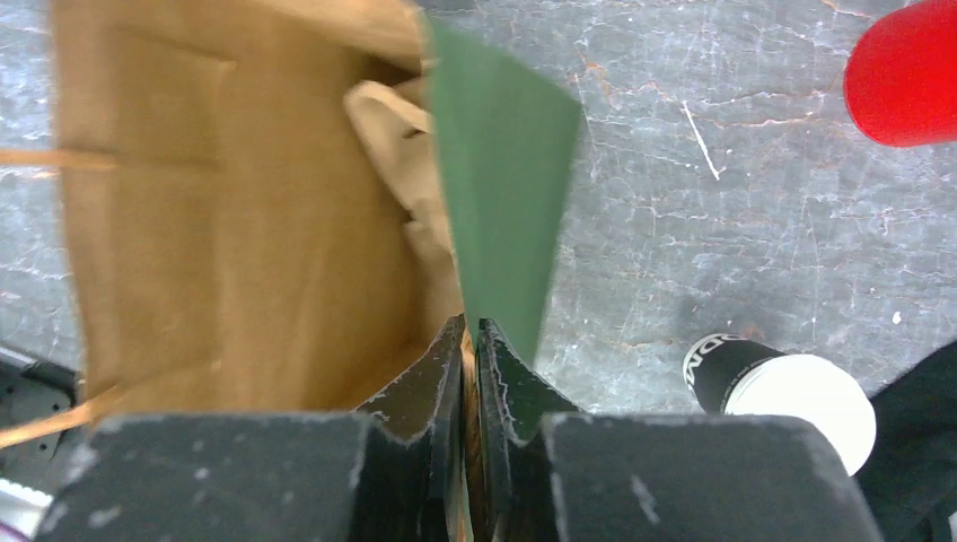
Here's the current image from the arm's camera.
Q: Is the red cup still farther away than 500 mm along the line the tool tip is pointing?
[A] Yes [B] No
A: B
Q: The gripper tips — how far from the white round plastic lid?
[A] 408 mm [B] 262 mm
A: B
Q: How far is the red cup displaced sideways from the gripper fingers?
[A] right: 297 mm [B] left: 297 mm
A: A
